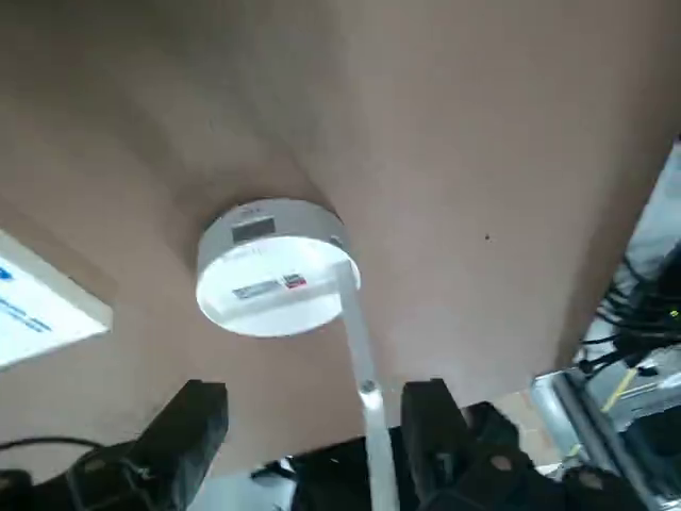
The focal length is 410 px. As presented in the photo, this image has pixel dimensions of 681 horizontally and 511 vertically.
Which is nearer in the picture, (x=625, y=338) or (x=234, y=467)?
(x=625, y=338)

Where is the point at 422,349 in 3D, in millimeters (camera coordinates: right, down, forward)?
(96, 109, 498)

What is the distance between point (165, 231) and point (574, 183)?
31.2cm

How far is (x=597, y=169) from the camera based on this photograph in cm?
31.9

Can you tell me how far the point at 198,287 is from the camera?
0.275m

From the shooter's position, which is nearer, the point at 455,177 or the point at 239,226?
the point at 239,226

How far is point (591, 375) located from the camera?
598 millimetres

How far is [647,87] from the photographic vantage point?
0.269 meters

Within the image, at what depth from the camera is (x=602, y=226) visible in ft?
1.241

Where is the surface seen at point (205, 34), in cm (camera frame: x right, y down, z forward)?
(-6.6, -10.8, 19.5)

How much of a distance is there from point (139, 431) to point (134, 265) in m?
0.325

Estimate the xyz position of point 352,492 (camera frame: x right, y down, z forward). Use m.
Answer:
(0.018, 0.468, 0.823)

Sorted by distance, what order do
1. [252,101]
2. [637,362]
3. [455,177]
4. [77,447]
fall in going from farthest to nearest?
[637,362]
[77,447]
[455,177]
[252,101]

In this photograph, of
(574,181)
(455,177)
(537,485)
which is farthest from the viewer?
(574,181)

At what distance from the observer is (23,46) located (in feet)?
0.606

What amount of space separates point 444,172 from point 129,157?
7.96 inches

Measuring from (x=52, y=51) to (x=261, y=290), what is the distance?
18.3 cm

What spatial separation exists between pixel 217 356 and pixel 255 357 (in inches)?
1.55

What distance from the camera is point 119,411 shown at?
0.466 metres

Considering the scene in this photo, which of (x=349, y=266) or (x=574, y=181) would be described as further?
(x=574, y=181)

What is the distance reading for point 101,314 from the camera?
315mm

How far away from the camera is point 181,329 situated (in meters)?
0.371

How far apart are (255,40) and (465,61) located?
0.381 feet
